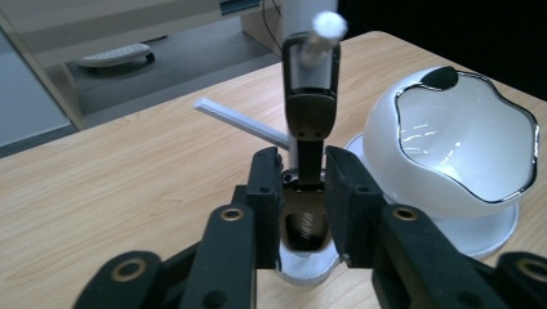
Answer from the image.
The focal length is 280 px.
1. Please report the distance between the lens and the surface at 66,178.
12.7 in
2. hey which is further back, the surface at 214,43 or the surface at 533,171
the surface at 214,43
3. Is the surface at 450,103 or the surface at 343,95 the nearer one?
the surface at 450,103
